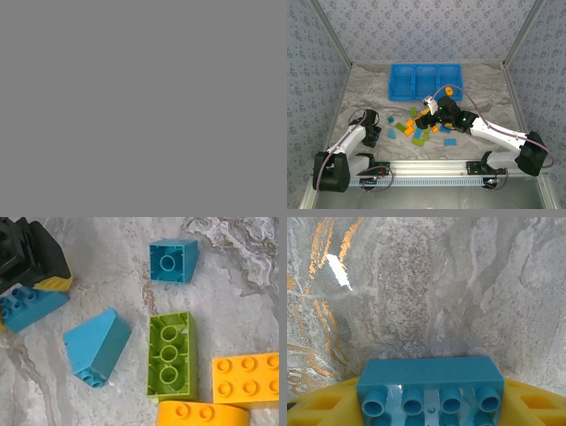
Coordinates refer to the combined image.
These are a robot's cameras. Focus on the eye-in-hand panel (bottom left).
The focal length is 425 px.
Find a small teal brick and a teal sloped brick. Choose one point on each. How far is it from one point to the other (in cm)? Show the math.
Small teal brick: pixel (173, 259), depth ≈ 34.4 cm
Teal sloped brick: pixel (98, 346), depth ≈ 32.3 cm
Offset across the image ≈ 9.0 cm
Depth offset = 34.4 - 32.3 = 2.1 cm
Distance = √(offset across the image² + depth offset²) = √(9.0² + 2.1²) = 9.2 cm
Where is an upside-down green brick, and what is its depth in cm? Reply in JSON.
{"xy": [170, 354], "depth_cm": 31.2}
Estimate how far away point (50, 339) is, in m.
0.390
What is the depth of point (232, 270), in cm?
33.9
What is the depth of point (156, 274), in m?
0.355
